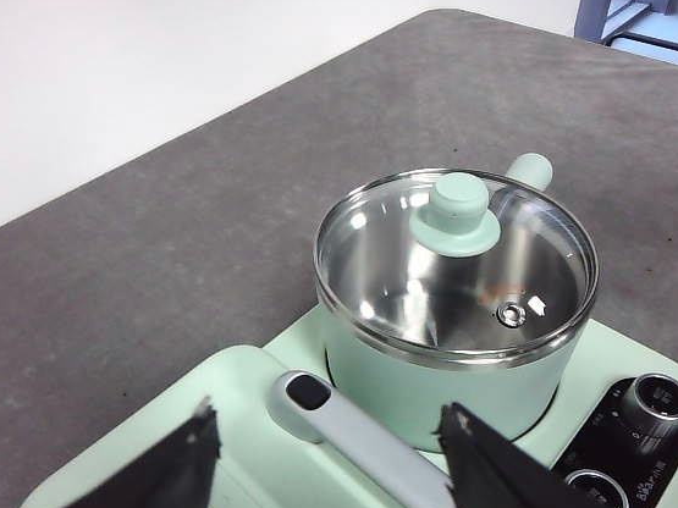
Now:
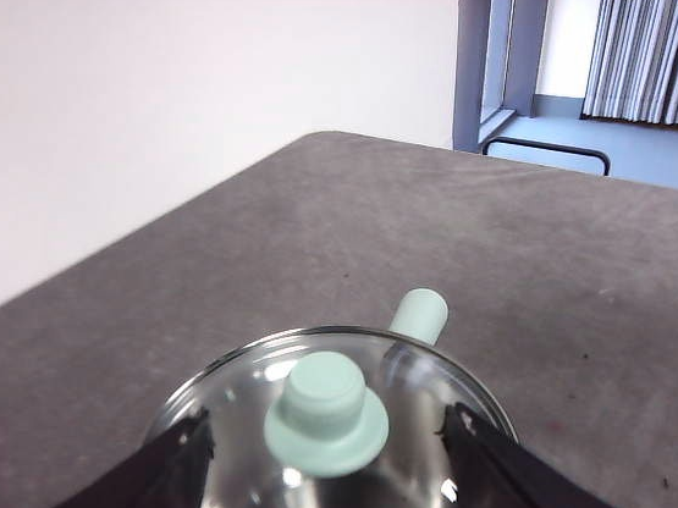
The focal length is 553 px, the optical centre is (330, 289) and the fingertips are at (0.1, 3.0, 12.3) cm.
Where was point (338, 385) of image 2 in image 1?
[470, 192]
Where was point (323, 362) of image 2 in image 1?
[460, 177]
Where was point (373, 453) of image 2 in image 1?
[487, 246]
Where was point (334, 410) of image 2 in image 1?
[464, 210]
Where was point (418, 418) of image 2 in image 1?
[518, 241]
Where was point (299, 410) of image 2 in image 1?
[439, 207]
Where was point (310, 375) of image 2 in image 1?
[450, 185]
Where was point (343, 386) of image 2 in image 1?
[474, 194]
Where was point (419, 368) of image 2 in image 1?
[524, 209]
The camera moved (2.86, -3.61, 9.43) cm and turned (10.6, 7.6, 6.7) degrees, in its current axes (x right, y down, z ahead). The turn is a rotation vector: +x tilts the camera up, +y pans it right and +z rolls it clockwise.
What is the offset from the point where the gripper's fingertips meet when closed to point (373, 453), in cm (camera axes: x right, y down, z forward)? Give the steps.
In image 1: (487, 246)
Lens distortion: small
With the camera's turn undone = (487, 246) rotated by (-10.6, -7.6, -6.7) degrees = (410, 335)
Parallax in y = 335 - 453 = -118 px
Pixels from centre = 335 - 289 = 46 px
Depth = (focal length * move down - pixels from centre * move ahead) / parallax = (553 * (-3.61) - 46 * 9.43) / (-118) = (-1996.33 - 433.78) / (-118) = -2430.11 / (-118) = 20.6 cm
Right of the camera = (x - centre x) * depth / focal length = (373 - 330) * 20.6 / 553 = 1.6 cm
Down from the camera = (y - centre y) * depth / focal length = (453 - 289) * 20.6 / 553 = 6.1 cm
From the fingertips = (right, down, depth) - fingertips = (1.6, 6.1, 20.6) - (0.1, 3.0, 12.3) = (1.5, 3.1, 8.3) cm
Between the fingers? no
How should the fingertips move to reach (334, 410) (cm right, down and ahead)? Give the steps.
In image 1: (464, 210)
Lens distortion: small
With the camera's turn undone = (464, 210) rotated by (-10.6, -7.6, -6.7) degrees = (383, 303)
Parallax in y = 303 - 410 = -107 px
Pixels from centre = 303 - 289 = 14 px
Depth = (focal length * move down - pixels from centre * move ahead) / parallax = (553 * (-3.61) - 14 * 9.43) / (-107) = (-1996.33 - 132.02) / (-107) = -2128.35 / (-107) = 19.9 cm
Right of the camera = (x - centre x) * depth / focal length = (334 - 330) * 19.9 / 553 = 0.1 cm
Down from the camera = (y - centre y) * depth / focal length = (410 - 289) * 19.9 / 553 = 4.4 cm
From the fingertips = (right, down, depth) - fingertips = (0.1, 4.4, 19.9) - (0.1, 3.0, 12.3) = (0.0, 1.4, 7.6) cm
Between the fingers? no
